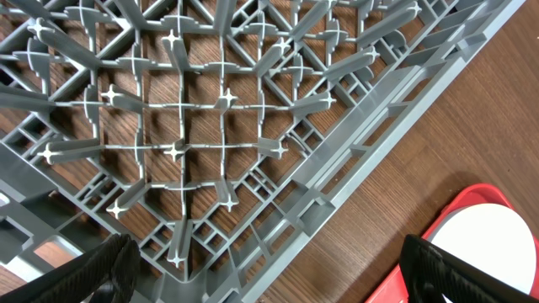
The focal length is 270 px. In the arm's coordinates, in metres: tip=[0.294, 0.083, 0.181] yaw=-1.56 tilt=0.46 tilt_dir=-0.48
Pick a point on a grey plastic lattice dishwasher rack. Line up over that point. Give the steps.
Grey plastic lattice dishwasher rack: pixel (211, 126)
Spot straight below the gripper: (233, 188)
Error right in the picture ~ -0.013 m
Error up in the picture ~ 0.048 m
Picture right, in the arm's axes = (cos(yaw), sin(yaw)) = (cos(-1.56), sin(-1.56)) = (0.011, -1.000)
Picture up, in the arm's axes = (-sin(yaw), cos(yaw)) = (1.000, 0.011)
Move = error right * picture right + error up * picture up = -0.013 * (0.011, -1.000) + 0.048 * (1.000, 0.011) = (0.048, 0.014) m
Goal = tip + move = (0.294, 0.083) + (0.048, 0.014) = (0.342, 0.097) m
Length of the move = sqrt(0.048**2 + 0.014**2) = 0.050 m
Lined up before the move (within 0.02 m)? 0.050 >= 0.02, so no
